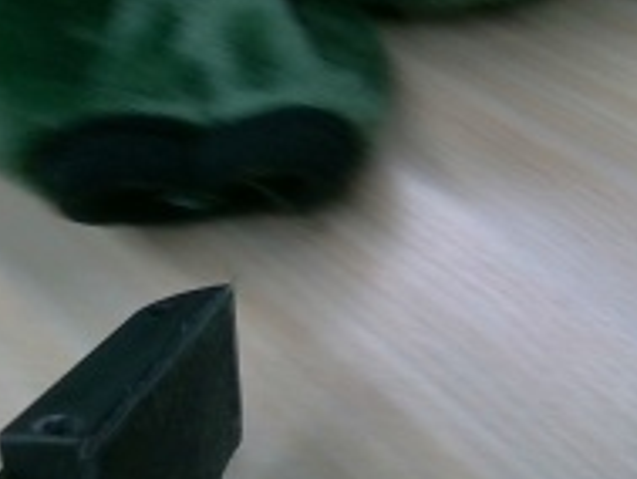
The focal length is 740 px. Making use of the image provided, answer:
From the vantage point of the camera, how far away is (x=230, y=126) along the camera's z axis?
0.380 ft

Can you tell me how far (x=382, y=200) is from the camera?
0.423 feet

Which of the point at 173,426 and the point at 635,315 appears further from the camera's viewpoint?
the point at 635,315

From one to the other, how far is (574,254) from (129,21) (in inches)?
3.26

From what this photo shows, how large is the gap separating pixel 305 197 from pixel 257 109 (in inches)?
0.85

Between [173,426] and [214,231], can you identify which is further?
[214,231]

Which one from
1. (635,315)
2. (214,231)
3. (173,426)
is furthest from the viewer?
(214,231)

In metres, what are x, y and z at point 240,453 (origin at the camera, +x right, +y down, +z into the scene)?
(-0.011, 0.032, 0.112)

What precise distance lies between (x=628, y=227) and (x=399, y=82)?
0.052 m

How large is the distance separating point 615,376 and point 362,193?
0.053 metres

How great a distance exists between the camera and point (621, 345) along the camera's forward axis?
4.23 inches

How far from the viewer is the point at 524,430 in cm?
10.4

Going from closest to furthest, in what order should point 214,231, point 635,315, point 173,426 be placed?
point 173,426 < point 635,315 < point 214,231

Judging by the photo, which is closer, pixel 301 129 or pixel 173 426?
pixel 173 426

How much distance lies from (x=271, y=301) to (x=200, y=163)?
2.5 cm

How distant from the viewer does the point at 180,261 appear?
13.1 cm

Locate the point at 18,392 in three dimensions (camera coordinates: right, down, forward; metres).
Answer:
(-0.047, 0.024, 0.124)

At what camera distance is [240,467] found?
111 millimetres

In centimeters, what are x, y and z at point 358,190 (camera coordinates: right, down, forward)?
(0.8, -0.9, 13.1)

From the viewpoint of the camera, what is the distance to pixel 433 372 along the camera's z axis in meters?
0.112

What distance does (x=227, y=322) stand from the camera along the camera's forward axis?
89mm

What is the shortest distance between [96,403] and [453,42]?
0.105 m

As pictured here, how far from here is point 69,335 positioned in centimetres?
12.8
